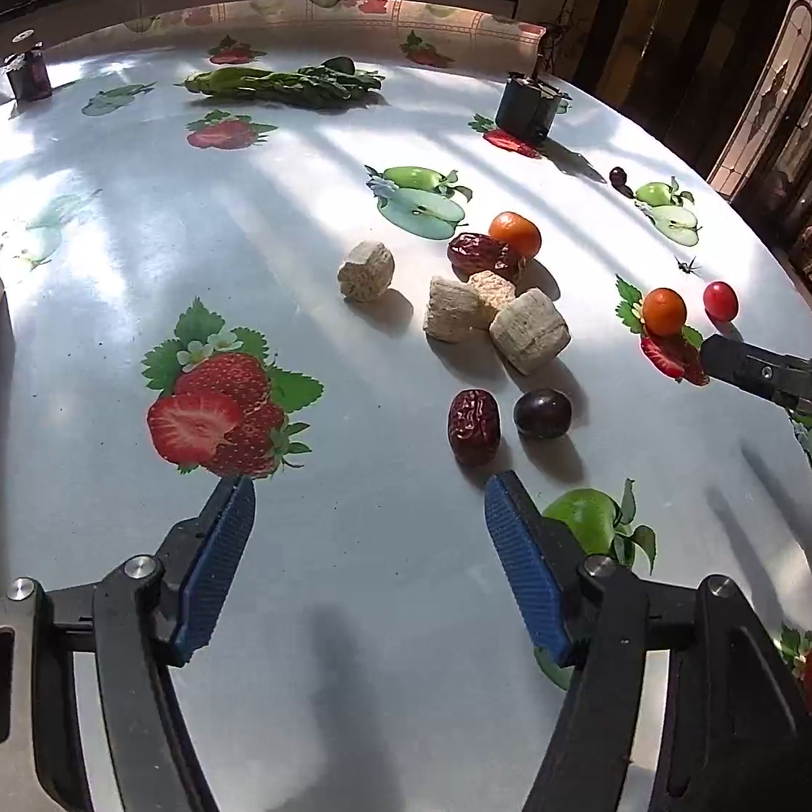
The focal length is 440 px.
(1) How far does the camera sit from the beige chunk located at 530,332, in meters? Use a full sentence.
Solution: The depth of the beige chunk located at 530,332 is 0.190 meters.
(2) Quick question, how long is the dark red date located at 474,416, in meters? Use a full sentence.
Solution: The longest side of the dark red date located at 474,416 is approximately 0.031 meters.
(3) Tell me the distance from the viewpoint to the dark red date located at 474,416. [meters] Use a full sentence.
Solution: Relative to the camera, the dark red date located at 474,416 sits at a depth of 0.168 meters.
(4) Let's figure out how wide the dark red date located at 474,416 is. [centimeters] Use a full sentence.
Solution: To grasp the dark red date located at 474,416, the gripper must open about 2.0 centimeters.
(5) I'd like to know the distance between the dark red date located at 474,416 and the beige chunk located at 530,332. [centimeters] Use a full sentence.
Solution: The 3D distance between the dark red date located at 474,416 and the beige chunk located at 530,332 comes to 5.1 centimeters.
